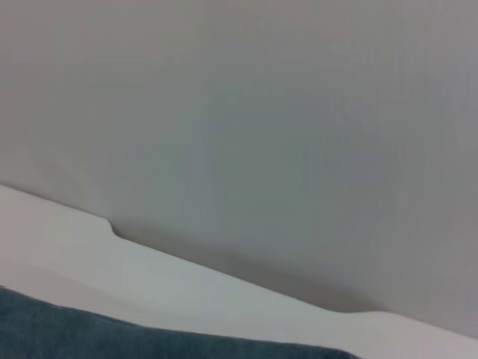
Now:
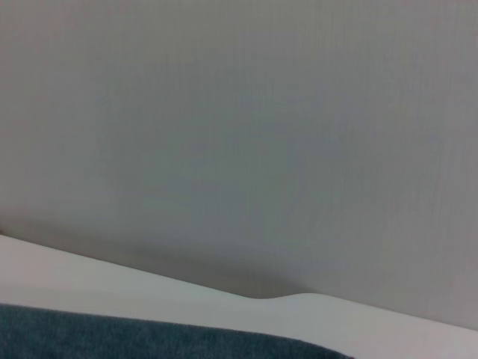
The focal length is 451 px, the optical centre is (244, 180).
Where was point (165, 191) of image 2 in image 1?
[260, 211]
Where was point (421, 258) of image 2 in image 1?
out of view
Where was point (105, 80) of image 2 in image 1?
[217, 119]
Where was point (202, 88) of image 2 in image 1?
[297, 130]
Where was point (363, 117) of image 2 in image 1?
[439, 162]
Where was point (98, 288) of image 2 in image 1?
[200, 289]
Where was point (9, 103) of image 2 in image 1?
[137, 132]
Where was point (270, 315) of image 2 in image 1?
[348, 327]
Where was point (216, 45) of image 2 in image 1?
[312, 97]
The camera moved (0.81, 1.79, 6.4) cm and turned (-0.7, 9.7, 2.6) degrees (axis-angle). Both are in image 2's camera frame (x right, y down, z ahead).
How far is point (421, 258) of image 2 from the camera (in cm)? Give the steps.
Match in image 1: out of view, so can't triangulate
Estimated depth ≈ 32.7 cm
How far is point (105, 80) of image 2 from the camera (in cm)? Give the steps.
Match in image 1: (217, 119)
Lens distortion: small
Without the rotation = (217, 119) rotated by (0.7, -9.7, -2.6) degrees = (136, 115)
Shift in y = 115 − 80 = 35 px
Pixels from centre = 115 − 180 = -65 px
Depth = (focal length × move down − pixels from centre × move ahead) ÷ shift = (451 × 1.79 − (-65) × 6.4) ÷ 35 = (807.29 − (-416)) ÷ 35 = 1223.29 ÷ 35 = 35.0 cm
